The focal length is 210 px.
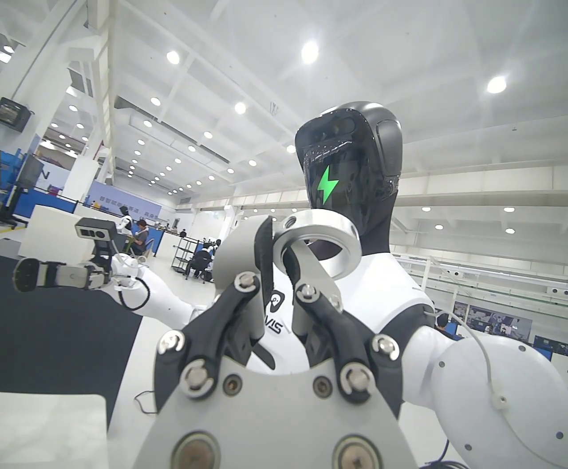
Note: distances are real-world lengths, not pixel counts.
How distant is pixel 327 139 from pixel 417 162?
7.05m

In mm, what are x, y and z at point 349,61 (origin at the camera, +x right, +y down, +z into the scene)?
(1463, -3521, 4084)

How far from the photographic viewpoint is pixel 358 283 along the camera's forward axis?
11.34 inches

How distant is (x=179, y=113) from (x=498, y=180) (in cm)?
910.8

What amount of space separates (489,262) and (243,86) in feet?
29.49

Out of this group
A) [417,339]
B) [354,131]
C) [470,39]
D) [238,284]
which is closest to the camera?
[238,284]

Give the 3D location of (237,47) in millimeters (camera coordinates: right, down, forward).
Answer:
(-841, -4007, 4278)

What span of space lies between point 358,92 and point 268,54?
211.9 cm

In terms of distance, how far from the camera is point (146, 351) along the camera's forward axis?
2118mm

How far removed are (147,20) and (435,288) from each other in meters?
10.86

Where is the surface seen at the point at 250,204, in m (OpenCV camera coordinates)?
(-1.077, -1.387, 8.849)

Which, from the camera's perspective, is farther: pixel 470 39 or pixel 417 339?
pixel 470 39

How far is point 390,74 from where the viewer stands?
160.96 inches

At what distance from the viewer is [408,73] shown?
3974 mm

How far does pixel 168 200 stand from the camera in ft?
27.64

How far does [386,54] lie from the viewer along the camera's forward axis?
379.5 centimetres

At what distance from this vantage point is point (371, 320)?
0.24 metres

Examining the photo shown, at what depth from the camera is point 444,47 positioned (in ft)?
11.10

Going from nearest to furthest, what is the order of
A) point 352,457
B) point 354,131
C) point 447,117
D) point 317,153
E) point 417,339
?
point 352,457 < point 417,339 < point 354,131 < point 317,153 < point 447,117

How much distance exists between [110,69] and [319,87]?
573.5 cm

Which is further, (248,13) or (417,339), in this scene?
(248,13)

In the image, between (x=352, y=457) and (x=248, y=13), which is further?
(x=248, y=13)

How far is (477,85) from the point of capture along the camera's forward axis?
12.225 ft
